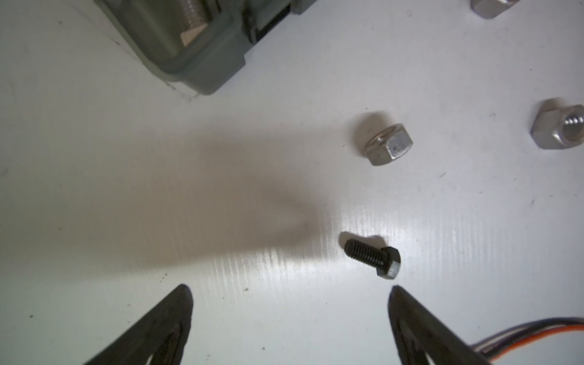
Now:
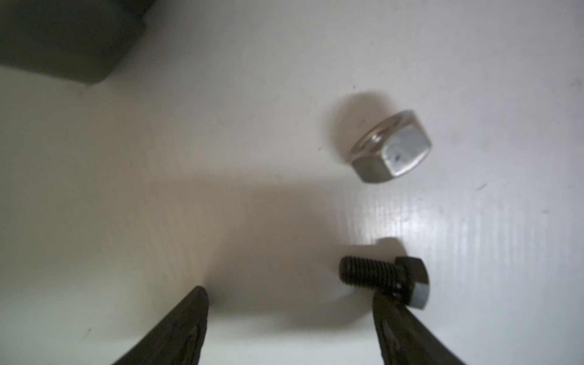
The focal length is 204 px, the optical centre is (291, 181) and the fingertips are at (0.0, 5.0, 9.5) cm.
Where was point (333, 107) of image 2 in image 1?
[353, 120]
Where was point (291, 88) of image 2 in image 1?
[328, 107]
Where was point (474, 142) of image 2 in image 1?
[438, 143]
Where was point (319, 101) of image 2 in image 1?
[344, 116]
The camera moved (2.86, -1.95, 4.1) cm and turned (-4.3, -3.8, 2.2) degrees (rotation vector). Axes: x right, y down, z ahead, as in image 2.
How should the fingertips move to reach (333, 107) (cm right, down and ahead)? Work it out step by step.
Match in image 1: (353, 120)
Lens distortion: small
With the camera's turn undone = (353, 120) rotated by (4.3, 3.8, -2.2) degrees = (367, 99)
Shift in x = 367 - 333 = 34 px
Pixels from centre = 367 - 291 = 76 px
Depth = (focal length · move right - pixels from centre · move ahead) / shift = (204 · 2.86 - 76 · 4.1) / 34 = (583.44 - 311.6) / 34 = 271.84 / 34 = 8.0 cm
Right of the camera ≈ 1.6 cm
Down from the camera ≈ -2.7 cm
From the fingertips = (right, down, depth) - fingertips = (1.6, -2.7, 8.0) - (0.0, 5.0, 9.5) = (1.6, -7.7, -1.5) cm
If I closed now, would that point be between the fingertips? no
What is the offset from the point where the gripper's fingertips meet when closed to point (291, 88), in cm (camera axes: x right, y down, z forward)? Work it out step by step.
Match in image 1: (328, 107)
Lens distortion: small
With the camera's turn undone = (328, 107) rotated by (4.3, 3.8, -2.2) degrees = (340, 86)
Shift in x = 340 - 291 = 49 px
Pixels from centre = 340 - 291 = 49 px
Depth = (focal length · move right - pixels from centre · move ahead) / shift = (204 · 2.86 - 49 · 4.1) / 49 = (583.44 - 200.9) / 49 = 382.54 / 49 = 7.8 cm
Right of the camera ≈ 0.0 cm
Down from the camera ≈ -3.3 cm
From the fingertips = (right, down, depth) - fingertips = (0.0, -3.3, 7.8) - (0.0, 5.0, 9.5) = (0.0, -8.3, -1.7) cm
If I closed now, would that point be between the fingertips? no
